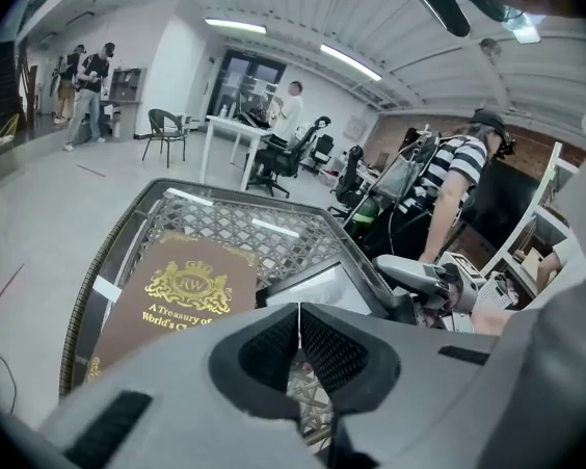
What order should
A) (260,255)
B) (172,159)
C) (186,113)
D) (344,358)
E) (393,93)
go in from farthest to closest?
(186,113)
(393,93)
(172,159)
(260,255)
(344,358)

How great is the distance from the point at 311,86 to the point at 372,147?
2467 millimetres

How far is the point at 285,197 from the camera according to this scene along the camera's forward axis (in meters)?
2.253

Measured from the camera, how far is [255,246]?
13.37 inches

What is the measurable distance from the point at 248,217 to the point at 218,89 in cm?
561.0

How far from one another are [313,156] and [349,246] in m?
4.417

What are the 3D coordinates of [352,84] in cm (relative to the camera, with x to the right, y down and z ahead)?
(158.8, -400.2, 302.6)

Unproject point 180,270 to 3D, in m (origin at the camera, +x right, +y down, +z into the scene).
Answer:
(-0.138, 0.046, 0.168)

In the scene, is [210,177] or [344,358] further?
[210,177]

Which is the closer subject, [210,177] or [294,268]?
[294,268]

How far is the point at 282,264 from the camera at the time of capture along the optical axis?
33.1cm

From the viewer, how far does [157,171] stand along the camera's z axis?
147.2 centimetres

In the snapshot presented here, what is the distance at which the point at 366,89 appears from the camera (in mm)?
2971

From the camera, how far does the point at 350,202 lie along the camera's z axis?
2090 millimetres

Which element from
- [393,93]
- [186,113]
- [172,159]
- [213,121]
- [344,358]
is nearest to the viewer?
[344,358]

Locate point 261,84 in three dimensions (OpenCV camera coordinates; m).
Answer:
(-0.952, -4.331, 3.425)

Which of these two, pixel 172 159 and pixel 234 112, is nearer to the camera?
pixel 234 112

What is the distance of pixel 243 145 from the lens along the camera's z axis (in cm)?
389.3

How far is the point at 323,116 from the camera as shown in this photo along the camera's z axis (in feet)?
5.027

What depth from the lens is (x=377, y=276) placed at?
41.1cm

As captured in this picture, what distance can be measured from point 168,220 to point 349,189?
7.305ft

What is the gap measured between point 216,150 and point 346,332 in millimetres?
3670

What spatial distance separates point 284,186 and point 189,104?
133.53 inches
